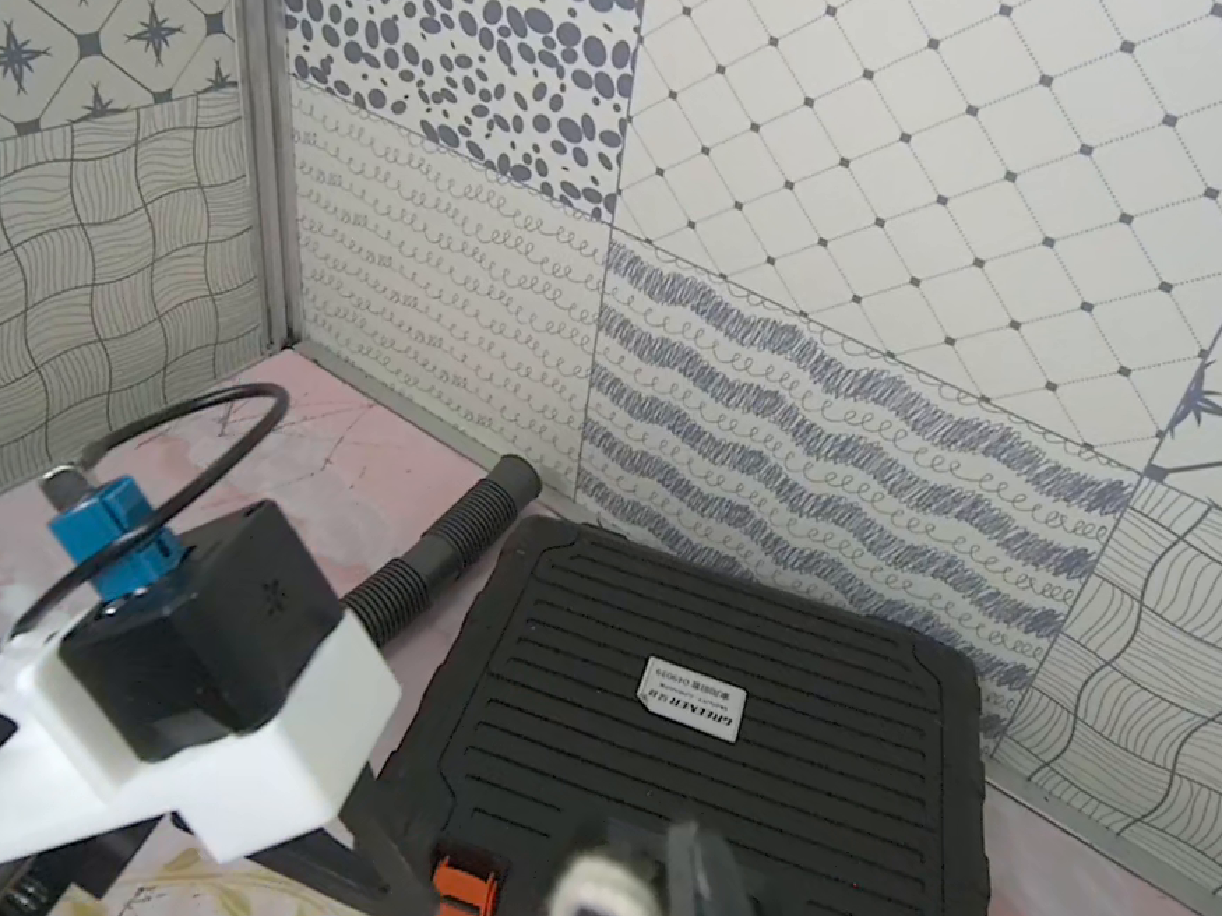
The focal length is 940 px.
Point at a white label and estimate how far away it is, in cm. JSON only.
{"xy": [678, 689], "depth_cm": 63.4}
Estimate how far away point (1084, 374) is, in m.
0.593
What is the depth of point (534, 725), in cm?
59.5
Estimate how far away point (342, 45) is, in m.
0.842
